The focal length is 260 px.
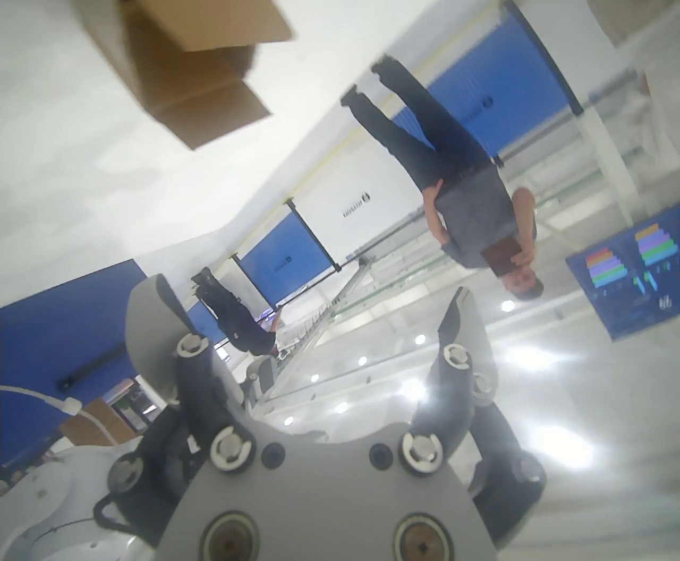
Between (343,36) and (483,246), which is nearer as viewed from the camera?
(343,36)

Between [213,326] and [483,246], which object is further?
[213,326]

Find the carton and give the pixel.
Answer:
[197,68]

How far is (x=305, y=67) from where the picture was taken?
338mm

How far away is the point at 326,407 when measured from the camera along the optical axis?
19.650ft

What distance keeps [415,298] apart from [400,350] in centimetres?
125.7

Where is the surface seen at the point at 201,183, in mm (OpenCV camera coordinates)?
(-225, -168, 436)

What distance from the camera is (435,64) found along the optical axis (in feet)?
7.52

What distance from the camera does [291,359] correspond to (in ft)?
23.04

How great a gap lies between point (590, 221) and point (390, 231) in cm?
288.6

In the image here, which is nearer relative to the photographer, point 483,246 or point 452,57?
point 483,246

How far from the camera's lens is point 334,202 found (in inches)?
126.79

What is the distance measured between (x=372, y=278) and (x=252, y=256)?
11.504 ft

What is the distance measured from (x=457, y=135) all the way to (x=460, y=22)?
136.6 centimetres

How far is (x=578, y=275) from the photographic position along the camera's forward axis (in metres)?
2.36

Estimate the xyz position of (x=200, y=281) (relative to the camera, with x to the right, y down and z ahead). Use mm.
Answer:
(-1942, 17, 3757)

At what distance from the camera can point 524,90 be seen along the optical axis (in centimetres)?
212.8

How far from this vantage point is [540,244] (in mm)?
3832
